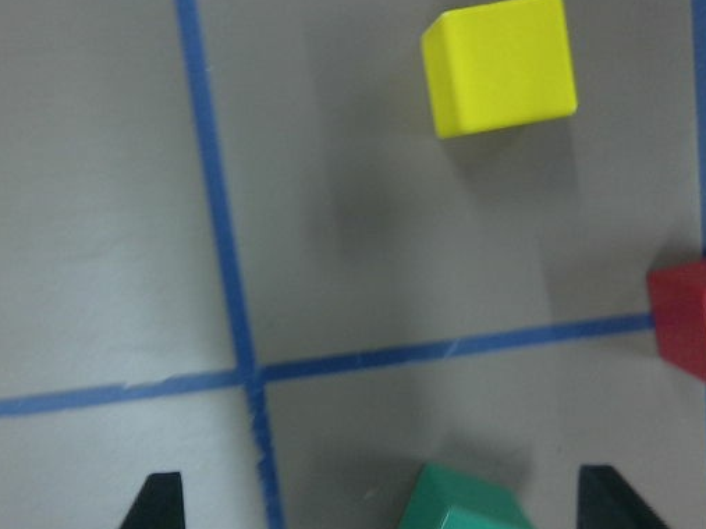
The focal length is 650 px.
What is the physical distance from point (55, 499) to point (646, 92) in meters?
0.358

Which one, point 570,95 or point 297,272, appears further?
point 297,272

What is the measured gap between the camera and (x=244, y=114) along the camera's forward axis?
30.2 centimetres

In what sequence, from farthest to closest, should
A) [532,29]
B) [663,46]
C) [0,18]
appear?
[663,46]
[0,18]
[532,29]

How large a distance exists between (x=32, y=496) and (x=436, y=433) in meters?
0.208

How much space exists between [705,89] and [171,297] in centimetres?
28.0

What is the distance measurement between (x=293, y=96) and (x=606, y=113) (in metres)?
0.153

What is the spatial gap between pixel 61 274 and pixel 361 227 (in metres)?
0.146

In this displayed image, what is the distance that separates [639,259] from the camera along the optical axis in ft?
1.094

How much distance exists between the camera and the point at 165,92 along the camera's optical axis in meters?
0.297

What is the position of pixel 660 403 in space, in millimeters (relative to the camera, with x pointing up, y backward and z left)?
(-73, -347, -161)

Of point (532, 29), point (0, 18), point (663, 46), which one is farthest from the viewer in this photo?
point (663, 46)

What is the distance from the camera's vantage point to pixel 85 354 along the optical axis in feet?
1.027

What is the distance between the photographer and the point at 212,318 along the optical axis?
1.038ft

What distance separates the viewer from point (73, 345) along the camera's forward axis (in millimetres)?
312

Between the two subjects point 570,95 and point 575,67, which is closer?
point 570,95

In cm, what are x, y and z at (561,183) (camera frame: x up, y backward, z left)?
(4.0, -32.3, -10.3)

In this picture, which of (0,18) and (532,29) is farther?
(0,18)

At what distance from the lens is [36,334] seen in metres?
0.309

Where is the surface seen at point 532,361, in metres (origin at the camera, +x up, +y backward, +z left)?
(-0.050, -0.336, -0.092)

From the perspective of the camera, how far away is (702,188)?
1.084ft

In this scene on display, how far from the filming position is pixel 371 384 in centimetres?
33.0

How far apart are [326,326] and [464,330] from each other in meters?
0.070
